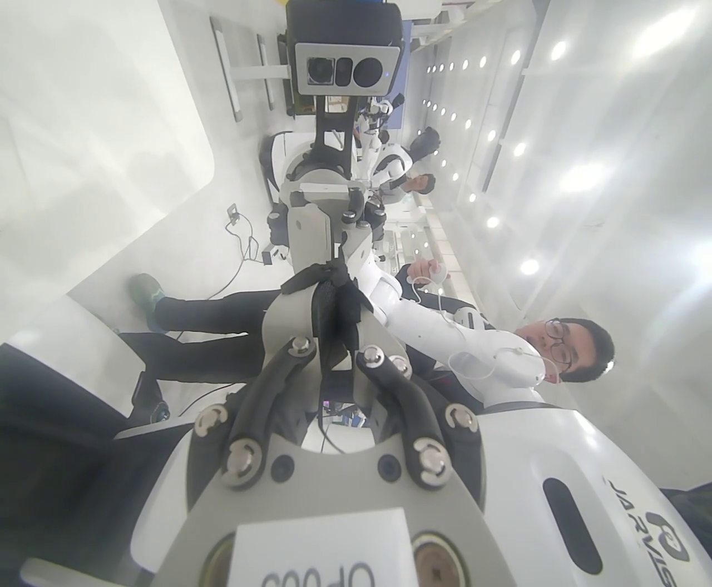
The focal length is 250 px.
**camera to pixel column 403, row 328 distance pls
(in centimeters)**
Roughly 52.7 cm from the viewpoint.

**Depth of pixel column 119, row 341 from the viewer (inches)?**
I'd estimate 25.7 in.

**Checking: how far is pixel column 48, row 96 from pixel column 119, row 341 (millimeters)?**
I get 606 mm.

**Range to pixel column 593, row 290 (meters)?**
About 3.595 m.

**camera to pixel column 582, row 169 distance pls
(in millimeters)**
Around 3684 mm.

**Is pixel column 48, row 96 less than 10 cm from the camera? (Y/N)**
N

